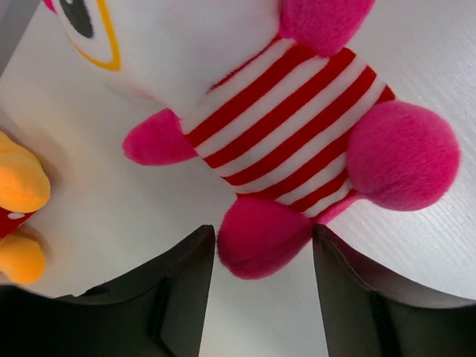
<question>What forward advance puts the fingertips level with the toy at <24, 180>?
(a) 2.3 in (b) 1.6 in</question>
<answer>b</answer>
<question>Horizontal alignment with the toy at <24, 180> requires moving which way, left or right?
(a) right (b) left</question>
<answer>b</answer>
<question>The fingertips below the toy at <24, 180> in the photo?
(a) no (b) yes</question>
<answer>b</answer>
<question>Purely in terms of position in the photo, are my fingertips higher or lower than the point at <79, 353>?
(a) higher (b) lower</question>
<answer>a</answer>
